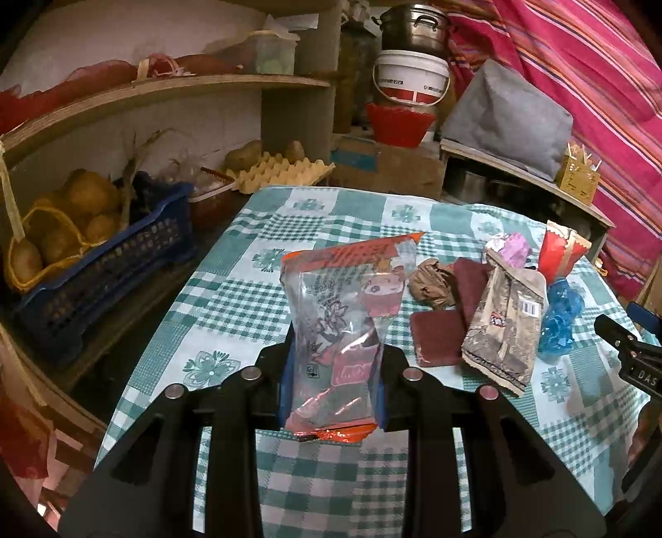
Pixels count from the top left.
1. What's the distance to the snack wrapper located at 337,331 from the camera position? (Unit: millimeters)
91 mm
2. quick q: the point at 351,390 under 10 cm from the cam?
yes
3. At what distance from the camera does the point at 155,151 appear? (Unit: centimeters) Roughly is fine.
45 cm
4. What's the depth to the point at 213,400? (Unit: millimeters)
68 mm
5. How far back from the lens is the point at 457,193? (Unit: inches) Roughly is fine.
34 in
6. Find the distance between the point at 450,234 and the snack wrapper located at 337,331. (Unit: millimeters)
338 mm
